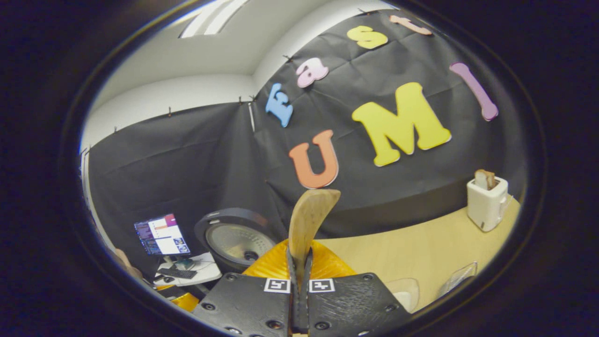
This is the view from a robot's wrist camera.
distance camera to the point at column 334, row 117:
0.70 meters
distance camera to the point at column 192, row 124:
1.06 meters
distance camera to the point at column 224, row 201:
1.10 meters
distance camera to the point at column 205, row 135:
1.12 meters
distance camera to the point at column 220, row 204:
1.12 meters
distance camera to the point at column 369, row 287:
0.06 meters
